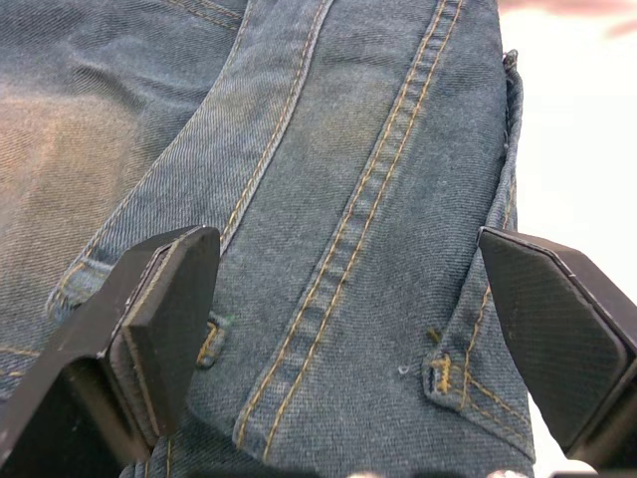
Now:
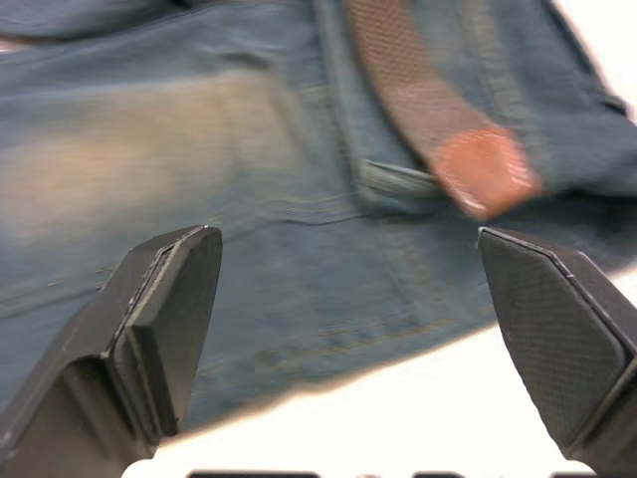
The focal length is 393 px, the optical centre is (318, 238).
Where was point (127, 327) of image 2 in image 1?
on the gripper
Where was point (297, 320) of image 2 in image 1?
hidden
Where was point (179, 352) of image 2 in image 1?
on the gripper
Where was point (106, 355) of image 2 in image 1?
on the gripper
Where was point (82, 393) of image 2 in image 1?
on the gripper
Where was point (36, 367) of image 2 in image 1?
on the gripper
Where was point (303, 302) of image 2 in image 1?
hidden
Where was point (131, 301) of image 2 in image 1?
on the gripper
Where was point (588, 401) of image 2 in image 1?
on the gripper
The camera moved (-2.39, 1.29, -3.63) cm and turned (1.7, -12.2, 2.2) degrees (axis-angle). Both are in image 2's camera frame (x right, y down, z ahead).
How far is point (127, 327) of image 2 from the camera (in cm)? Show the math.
Match in image 1: it moves with the camera, so can't triangulate
Estimated depth ≈ 6.0 cm
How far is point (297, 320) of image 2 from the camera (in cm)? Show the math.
Match in image 1: hidden, so can't triangulate
Estimated depth ≈ 19.1 cm
